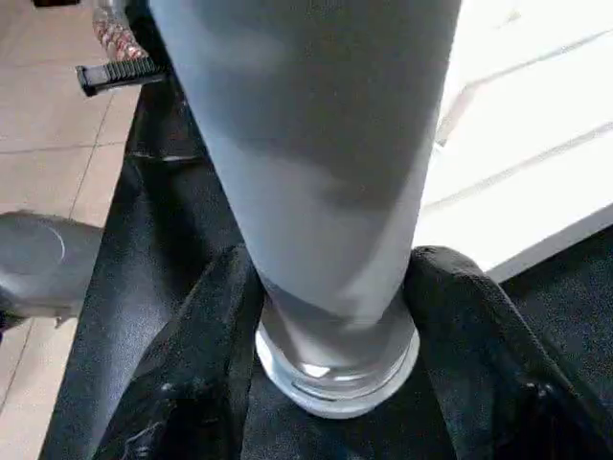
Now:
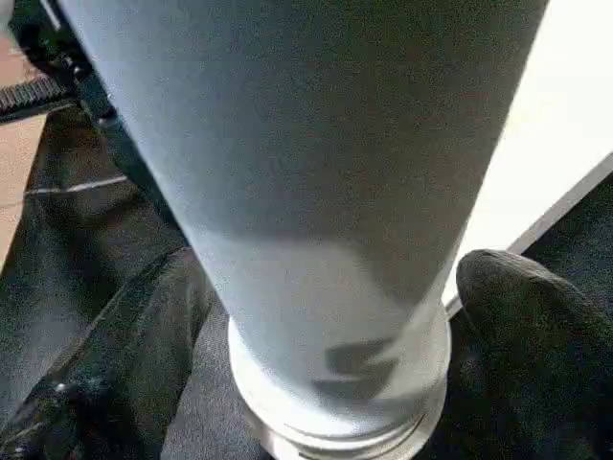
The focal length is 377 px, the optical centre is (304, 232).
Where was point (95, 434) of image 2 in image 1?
on the gripper
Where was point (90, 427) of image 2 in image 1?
on the gripper
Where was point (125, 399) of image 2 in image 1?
on the gripper
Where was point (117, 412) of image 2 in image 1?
on the gripper
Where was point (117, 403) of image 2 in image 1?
on the gripper
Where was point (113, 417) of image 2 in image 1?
on the gripper
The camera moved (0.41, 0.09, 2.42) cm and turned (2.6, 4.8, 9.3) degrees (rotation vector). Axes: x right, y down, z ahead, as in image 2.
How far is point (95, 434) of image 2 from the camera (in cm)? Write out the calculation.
In image 1: it moves with the camera, so can't triangulate
Depth by eye ≈ 5.5 cm
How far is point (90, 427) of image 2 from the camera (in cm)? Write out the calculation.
In image 1: it moves with the camera, so can't triangulate
Depth by eye ≈ 5.4 cm
